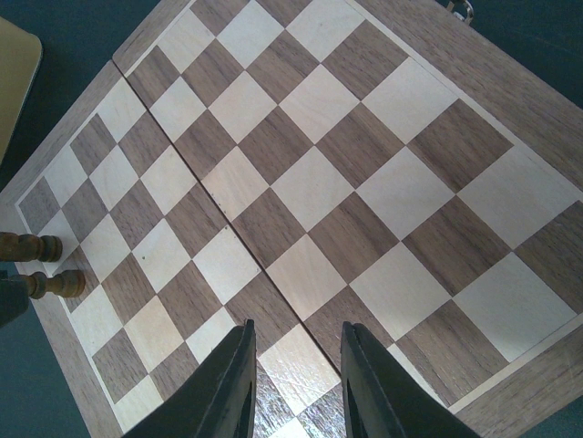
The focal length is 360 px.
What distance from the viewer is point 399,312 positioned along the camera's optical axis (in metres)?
0.150

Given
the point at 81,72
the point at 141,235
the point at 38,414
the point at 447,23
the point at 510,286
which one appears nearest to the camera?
the point at 510,286

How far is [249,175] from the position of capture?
0.183m

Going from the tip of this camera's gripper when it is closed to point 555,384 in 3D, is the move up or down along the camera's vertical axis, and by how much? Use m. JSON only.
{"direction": "down", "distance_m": 0.027}

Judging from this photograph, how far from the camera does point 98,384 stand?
0.664ft

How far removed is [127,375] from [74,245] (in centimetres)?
8.7

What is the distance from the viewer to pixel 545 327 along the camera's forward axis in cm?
13.2

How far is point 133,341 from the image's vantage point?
197 millimetres

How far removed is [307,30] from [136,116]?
113 millimetres

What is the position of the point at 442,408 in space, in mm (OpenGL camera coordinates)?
(24, -29, -54)

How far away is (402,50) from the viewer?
16.4cm

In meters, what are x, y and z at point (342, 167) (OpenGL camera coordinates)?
(0.025, 0.025, -0.167)

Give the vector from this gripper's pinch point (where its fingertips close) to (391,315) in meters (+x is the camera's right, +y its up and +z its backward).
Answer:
(0.041, -0.007, -0.055)

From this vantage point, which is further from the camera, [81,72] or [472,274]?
[81,72]

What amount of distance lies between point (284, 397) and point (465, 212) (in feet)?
0.373

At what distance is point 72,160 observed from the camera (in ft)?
0.759

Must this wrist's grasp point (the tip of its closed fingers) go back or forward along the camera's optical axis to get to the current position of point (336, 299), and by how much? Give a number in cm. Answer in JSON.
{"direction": "forward", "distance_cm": 6.4}

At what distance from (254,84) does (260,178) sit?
0.171 feet

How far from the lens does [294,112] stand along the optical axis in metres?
0.179

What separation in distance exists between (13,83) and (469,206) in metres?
0.341

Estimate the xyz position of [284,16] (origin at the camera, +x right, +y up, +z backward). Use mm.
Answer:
(-2, 108, -188)

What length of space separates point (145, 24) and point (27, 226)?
0.155 meters

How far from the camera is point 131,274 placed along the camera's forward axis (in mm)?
203

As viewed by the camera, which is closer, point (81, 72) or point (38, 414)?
point (38, 414)

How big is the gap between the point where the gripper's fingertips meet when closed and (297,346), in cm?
7.2

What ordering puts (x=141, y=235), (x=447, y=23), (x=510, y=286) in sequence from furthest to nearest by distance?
(x=141, y=235) > (x=447, y=23) > (x=510, y=286)

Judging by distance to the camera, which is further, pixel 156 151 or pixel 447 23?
pixel 156 151
